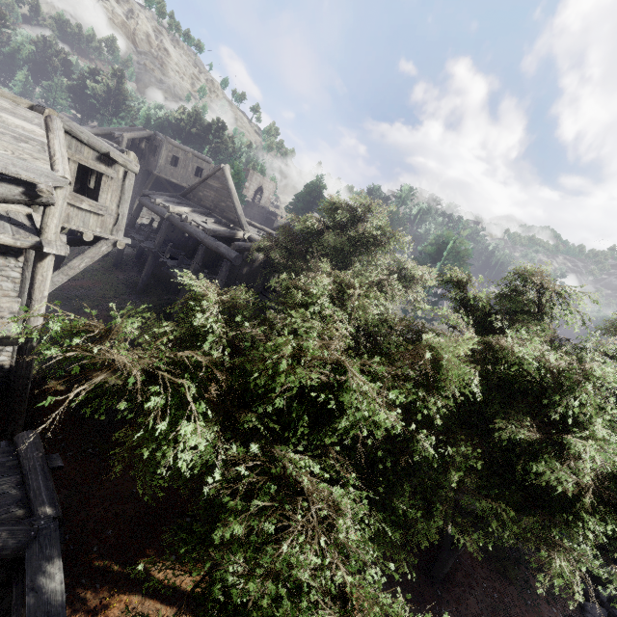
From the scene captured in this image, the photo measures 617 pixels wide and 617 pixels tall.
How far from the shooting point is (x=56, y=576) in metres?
4.24

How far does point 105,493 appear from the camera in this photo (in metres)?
8.66

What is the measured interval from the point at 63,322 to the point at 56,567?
390 centimetres

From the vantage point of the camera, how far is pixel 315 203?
45438 mm

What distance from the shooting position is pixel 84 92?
54.9 metres

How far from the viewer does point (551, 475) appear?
413cm

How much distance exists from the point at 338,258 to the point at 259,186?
47866 mm

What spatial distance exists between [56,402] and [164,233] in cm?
1100

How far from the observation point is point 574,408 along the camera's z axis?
4.96 meters

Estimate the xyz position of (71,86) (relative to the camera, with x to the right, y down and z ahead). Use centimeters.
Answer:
(-4138, -3885, 5394)

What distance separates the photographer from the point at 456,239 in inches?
1059

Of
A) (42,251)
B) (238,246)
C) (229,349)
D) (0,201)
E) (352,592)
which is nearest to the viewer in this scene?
(352,592)

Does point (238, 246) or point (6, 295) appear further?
point (238, 246)

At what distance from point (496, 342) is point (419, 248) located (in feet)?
110

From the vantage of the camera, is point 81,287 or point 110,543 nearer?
point 110,543

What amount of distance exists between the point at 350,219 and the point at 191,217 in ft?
31.3

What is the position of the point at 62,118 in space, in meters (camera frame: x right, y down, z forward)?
(-7.12, -5.51, 8.92)

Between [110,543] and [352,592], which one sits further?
[110,543]

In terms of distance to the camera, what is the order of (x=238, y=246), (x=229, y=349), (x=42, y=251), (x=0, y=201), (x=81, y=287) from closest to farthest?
(x=229, y=349) < (x=0, y=201) < (x=42, y=251) < (x=238, y=246) < (x=81, y=287)

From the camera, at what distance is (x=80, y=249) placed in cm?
2356

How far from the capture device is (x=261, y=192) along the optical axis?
5169 cm

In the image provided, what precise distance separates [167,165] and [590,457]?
103ft

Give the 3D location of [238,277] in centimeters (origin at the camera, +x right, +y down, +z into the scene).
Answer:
(-412, -185, 1820)
